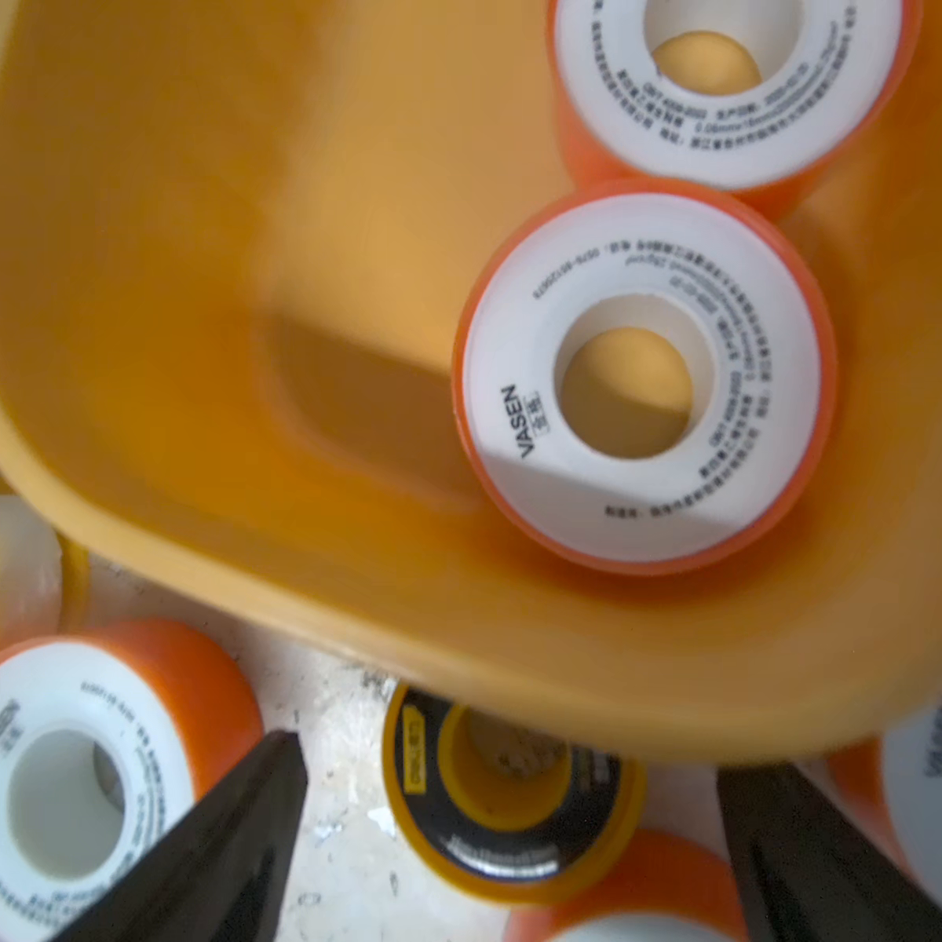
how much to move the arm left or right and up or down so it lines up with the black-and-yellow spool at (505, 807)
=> 0.3 centimeters to the right; 2.8 centimeters down
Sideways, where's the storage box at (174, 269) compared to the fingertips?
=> 6.9 centimeters to the left
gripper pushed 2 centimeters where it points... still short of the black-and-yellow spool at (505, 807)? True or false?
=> false
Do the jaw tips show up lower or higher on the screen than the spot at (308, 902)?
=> higher
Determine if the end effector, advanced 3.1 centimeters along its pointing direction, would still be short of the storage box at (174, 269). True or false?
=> true
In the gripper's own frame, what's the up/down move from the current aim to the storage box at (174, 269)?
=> 7.2 centimeters up
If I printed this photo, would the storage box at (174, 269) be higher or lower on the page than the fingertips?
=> higher
